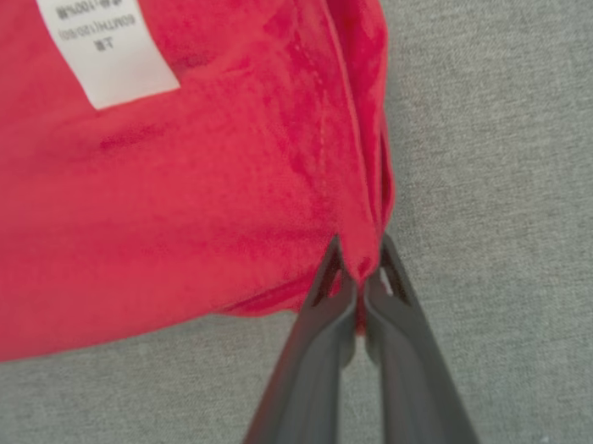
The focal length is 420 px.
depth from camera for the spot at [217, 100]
14.5 cm
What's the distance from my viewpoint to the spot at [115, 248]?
15.4 cm
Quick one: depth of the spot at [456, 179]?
13.1 cm
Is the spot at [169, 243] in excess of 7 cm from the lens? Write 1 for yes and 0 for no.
1
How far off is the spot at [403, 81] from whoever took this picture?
13.4 cm
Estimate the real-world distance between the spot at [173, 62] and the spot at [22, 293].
10.1 cm
